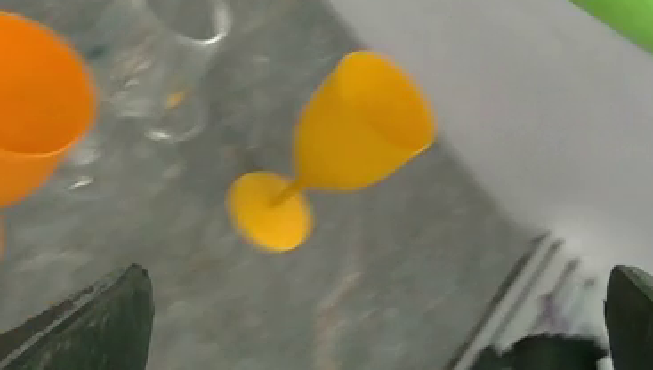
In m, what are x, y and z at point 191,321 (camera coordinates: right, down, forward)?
(-0.096, 0.098, 0.561)

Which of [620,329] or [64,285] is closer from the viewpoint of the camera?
[620,329]

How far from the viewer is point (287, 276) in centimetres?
62.9

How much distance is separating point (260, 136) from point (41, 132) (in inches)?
11.19

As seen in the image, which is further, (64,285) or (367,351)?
(367,351)

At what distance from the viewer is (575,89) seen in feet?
2.548

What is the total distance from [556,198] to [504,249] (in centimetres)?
9.0

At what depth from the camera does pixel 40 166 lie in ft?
1.246

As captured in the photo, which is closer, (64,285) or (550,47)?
(64,285)

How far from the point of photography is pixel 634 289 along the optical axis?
129 millimetres

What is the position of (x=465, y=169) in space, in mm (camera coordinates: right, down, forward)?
(155, -17, 845)

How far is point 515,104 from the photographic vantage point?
82.1 cm

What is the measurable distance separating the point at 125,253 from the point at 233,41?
260 mm

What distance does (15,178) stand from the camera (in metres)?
0.386

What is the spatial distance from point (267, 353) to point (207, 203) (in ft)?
0.420

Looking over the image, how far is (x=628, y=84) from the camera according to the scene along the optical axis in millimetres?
744

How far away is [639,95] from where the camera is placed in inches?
29.24

